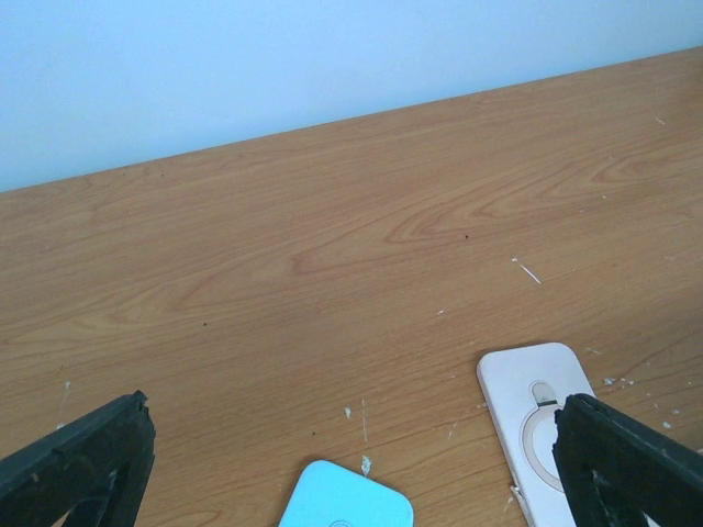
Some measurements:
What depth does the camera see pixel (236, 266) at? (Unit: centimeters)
39.0
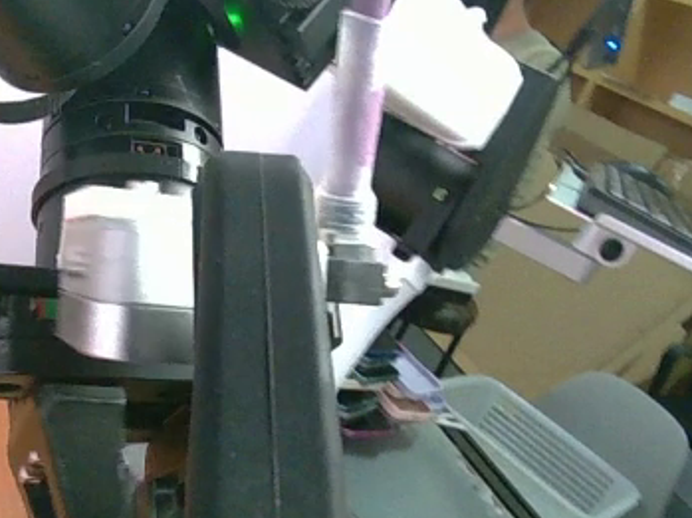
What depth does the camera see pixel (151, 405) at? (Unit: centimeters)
18.5
